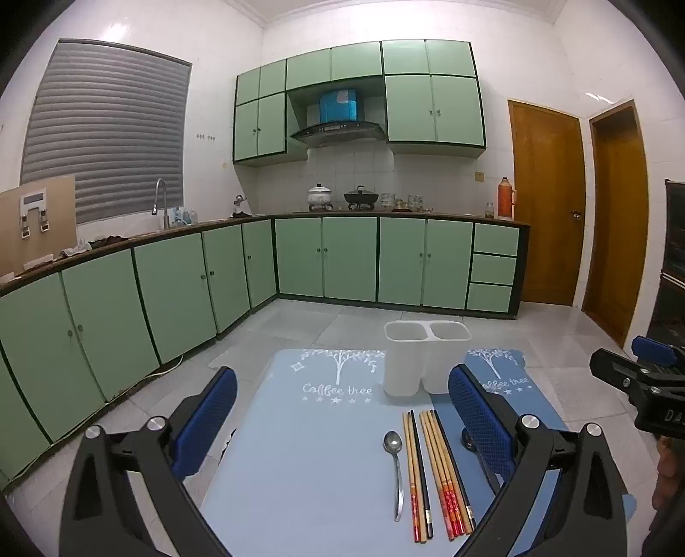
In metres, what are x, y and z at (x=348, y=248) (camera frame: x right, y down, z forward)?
(0.052, -0.349, 2.108)

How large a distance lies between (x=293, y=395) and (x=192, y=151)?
7.521ft

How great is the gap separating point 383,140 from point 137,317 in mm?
2452

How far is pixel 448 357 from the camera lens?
417 mm

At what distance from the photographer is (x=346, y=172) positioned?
2.428 meters

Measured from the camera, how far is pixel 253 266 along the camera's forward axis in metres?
2.046

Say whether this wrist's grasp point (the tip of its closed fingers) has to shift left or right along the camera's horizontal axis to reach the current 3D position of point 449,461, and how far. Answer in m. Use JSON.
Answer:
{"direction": "right", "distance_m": 0.154}

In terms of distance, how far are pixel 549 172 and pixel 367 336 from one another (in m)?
2.370

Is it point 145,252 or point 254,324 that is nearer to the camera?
point 145,252

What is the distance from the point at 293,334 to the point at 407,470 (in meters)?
1.546

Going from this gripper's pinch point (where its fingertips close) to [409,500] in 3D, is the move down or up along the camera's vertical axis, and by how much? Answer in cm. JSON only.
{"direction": "down", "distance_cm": 22.9}

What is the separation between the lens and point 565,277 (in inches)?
79.38

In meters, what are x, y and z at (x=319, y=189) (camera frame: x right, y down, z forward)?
(-0.206, -0.927, 2.253)

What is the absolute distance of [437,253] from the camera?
6.196ft

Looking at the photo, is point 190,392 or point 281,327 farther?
point 281,327

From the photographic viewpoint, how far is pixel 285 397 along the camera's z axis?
1.483ft

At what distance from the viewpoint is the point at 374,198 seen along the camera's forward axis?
217.6 centimetres

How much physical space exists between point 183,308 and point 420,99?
226.8cm

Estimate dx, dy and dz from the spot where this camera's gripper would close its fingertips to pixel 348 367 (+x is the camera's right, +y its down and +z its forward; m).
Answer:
(0.014, 0.127, 0.414)

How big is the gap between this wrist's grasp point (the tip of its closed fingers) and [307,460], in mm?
285

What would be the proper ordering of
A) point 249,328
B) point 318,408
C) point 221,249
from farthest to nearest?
point 249,328
point 221,249
point 318,408

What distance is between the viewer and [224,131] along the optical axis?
207.1cm

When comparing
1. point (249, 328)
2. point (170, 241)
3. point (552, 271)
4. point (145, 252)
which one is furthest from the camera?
point (552, 271)

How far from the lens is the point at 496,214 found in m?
1.859

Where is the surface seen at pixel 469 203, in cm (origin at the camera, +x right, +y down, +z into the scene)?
(118.5, -82.5, 215.9)

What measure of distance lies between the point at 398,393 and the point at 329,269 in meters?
1.819

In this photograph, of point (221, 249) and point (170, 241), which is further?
point (221, 249)
